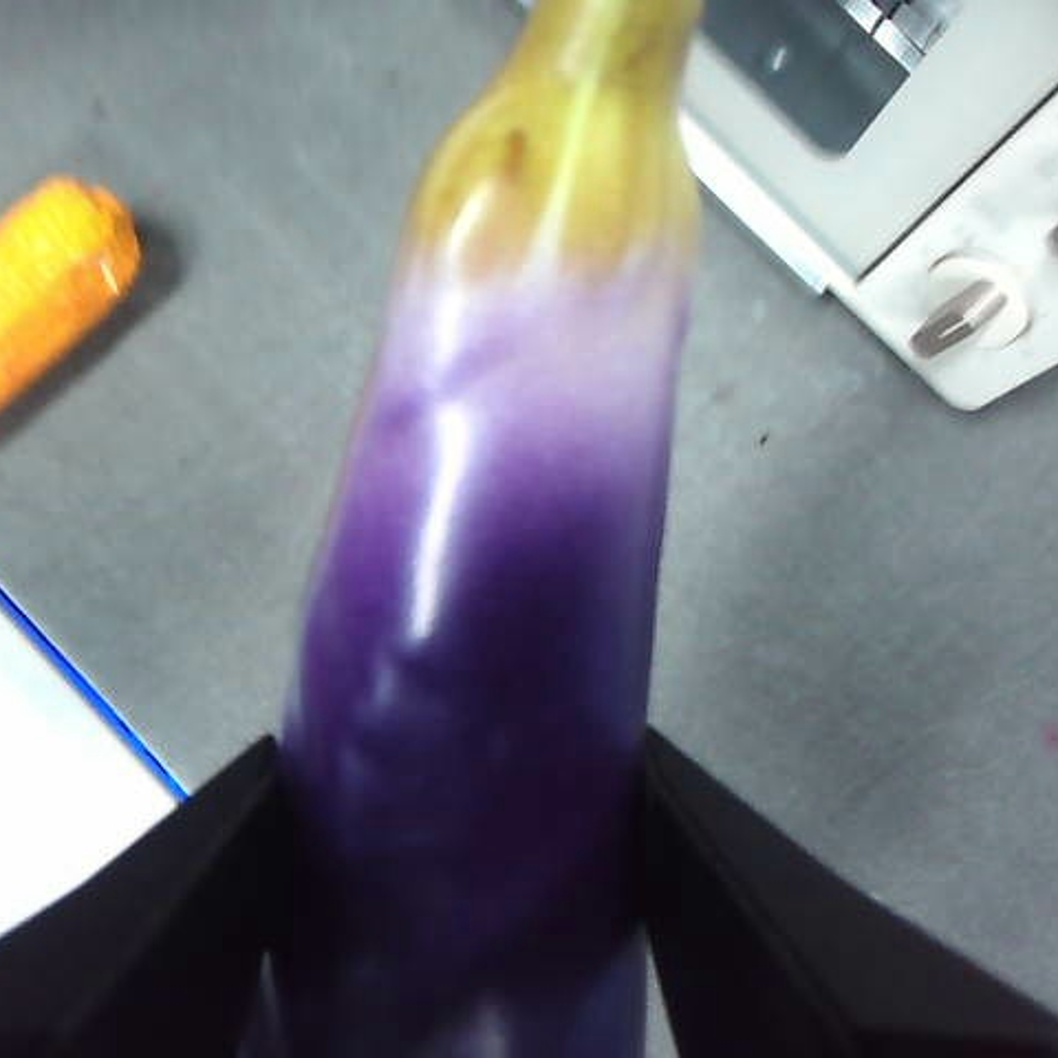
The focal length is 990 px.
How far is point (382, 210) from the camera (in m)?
0.414
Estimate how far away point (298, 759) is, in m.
0.106
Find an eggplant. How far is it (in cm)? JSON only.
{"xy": [466, 717], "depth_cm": 9.5}
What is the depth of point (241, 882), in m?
0.097
